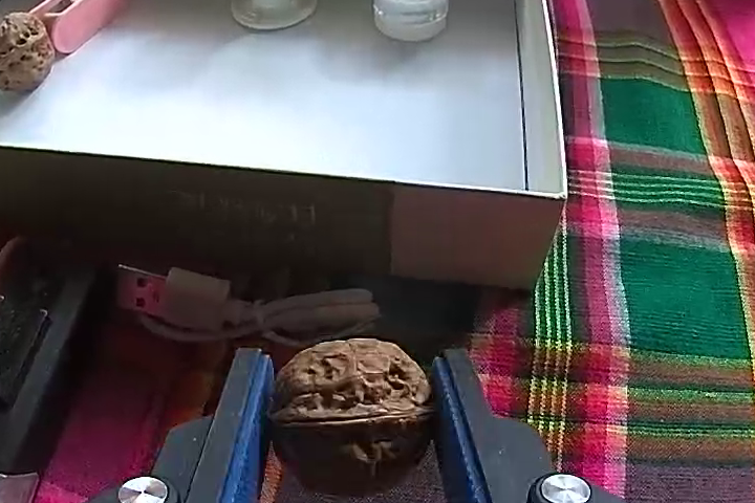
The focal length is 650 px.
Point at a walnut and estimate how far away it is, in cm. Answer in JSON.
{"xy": [352, 424], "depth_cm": 10.2}
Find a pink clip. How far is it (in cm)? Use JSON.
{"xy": [88, 6], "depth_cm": 23.3}
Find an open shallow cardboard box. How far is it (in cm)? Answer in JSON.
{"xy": [544, 50], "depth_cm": 17.5}
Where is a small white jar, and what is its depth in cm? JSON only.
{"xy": [410, 3], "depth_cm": 21.7}
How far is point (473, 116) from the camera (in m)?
0.200
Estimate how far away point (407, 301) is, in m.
0.158
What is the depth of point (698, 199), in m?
0.176
